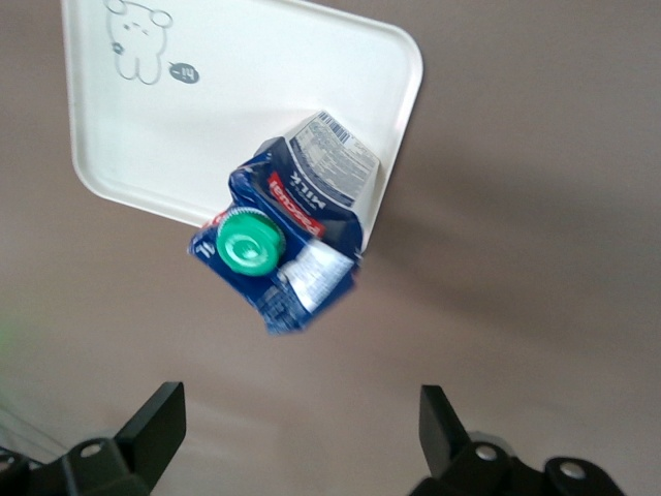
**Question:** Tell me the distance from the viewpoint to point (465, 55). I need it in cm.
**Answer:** 31.7cm

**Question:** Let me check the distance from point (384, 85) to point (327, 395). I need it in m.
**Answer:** 0.366m

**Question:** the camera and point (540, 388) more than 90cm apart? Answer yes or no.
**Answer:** no

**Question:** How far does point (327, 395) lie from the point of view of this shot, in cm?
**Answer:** 50.3cm

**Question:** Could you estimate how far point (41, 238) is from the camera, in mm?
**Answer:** 468mm

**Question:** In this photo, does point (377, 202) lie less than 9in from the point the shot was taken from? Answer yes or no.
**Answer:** no

